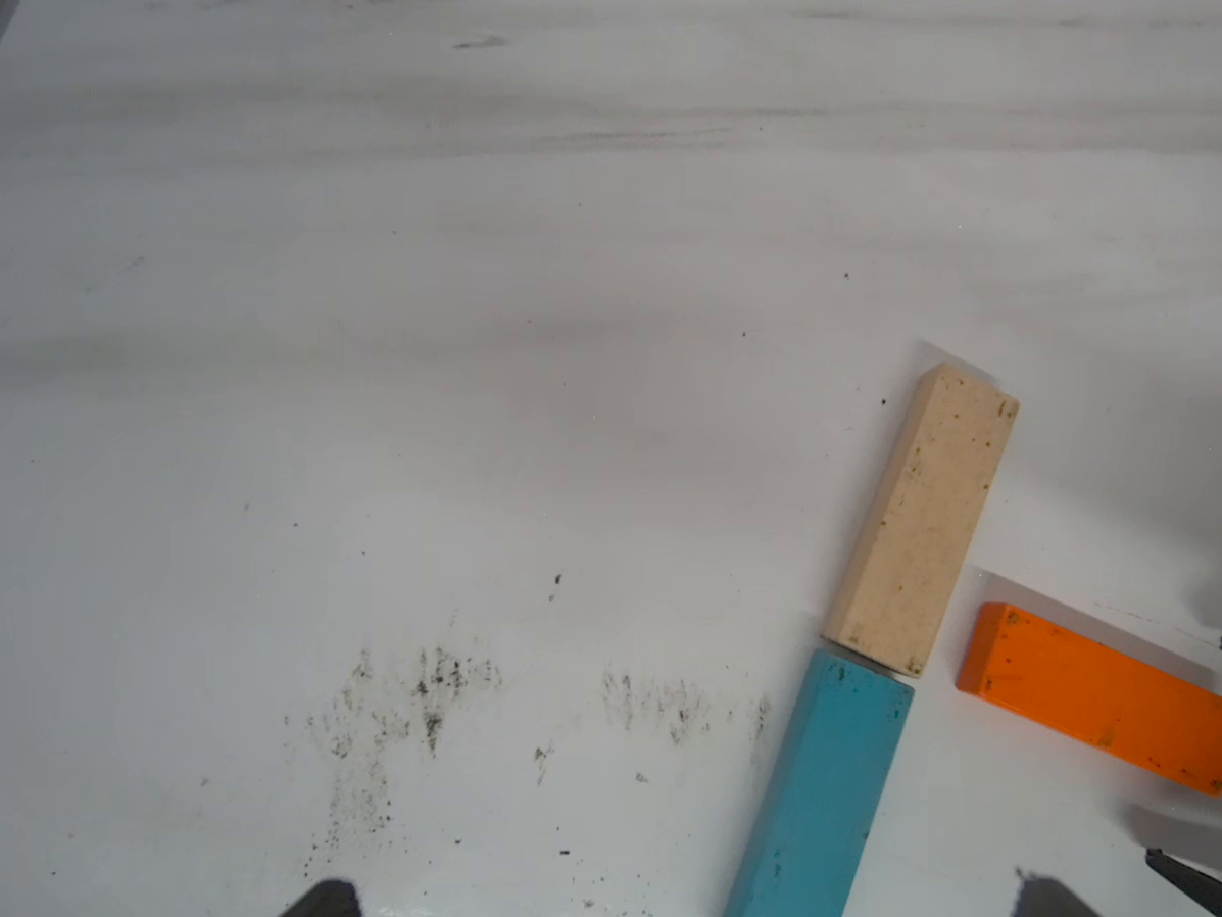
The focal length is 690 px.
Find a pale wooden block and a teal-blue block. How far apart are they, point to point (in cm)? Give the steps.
Pale wooden block: pixel (886, 615), depth: about 20.6 cm
Teal-blue block: pixel (845, 725), depth: about 20.2 cm
Gap in the image plane: about 3.3 cm
Depth gap = 20.6 - 20.2 = 0.4 cm
Total distance = sqrt(gap in the image plane^2 + depth gap^2) = sqrt(3.3^2 + 0.4^2) = 3.3 cm
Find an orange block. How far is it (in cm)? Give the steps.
Position in the image: (1049, 674)
Edges: (1084, 740), (1121, 653)
Span in pixels = sqrt((1121 - 1084)^2 + (740 - 653)^2) = 95 px
Actual span: about 2.8 cm
Depth = focal length * actual span / span in pixels = 690 * 2.8 / 95 = 20.3 cm
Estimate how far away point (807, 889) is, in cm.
19.8
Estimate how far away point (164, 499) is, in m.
0.20
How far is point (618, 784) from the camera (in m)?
0.21
